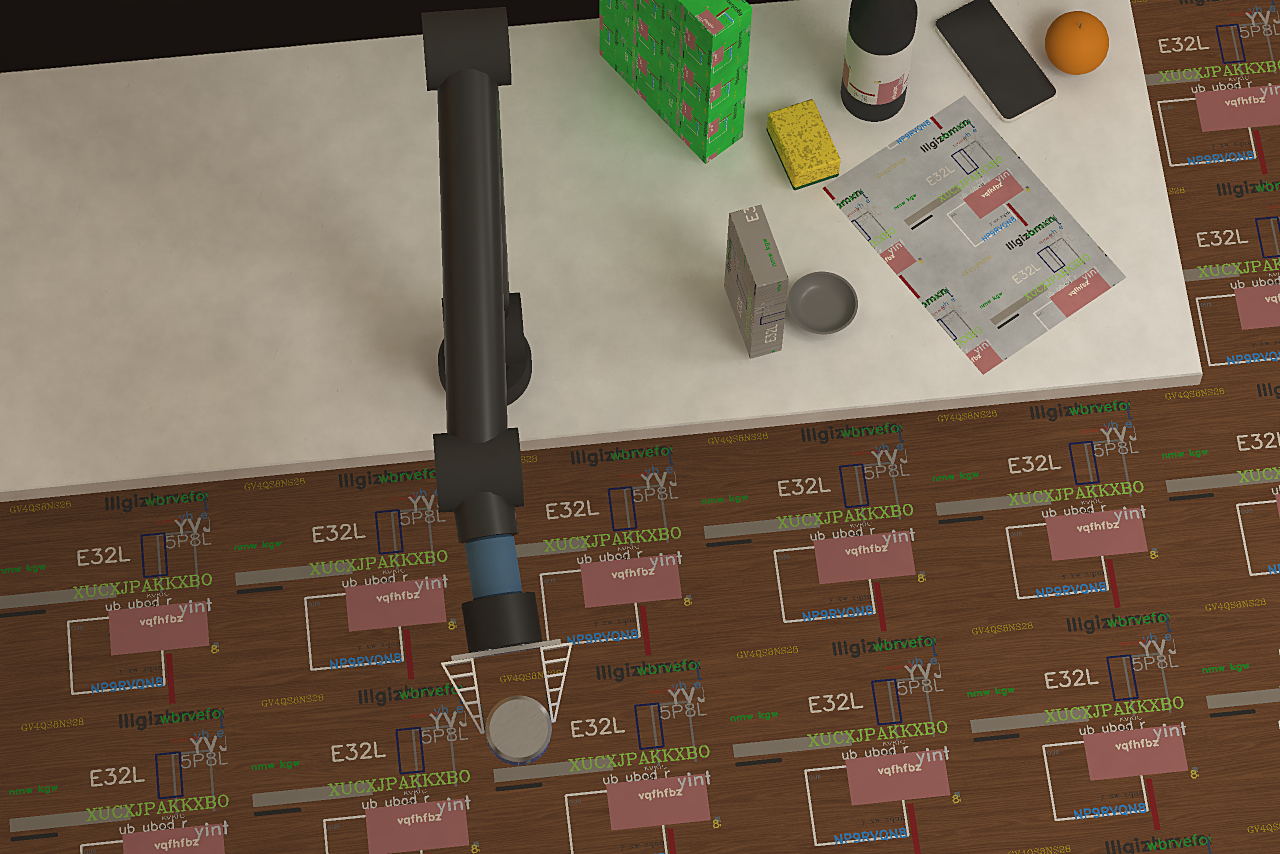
How far does the camera sit from the spot at pixel (753, 425)?
4.51 metres
How far away does the box at (755, 281) sit from the point where this was shot?
4.37 metres
Distance of the bowl at (822, 302) from the lens?
4.55 metres
Estimate the distance from the camera to the sponge at (803, 144).
4.60 metres
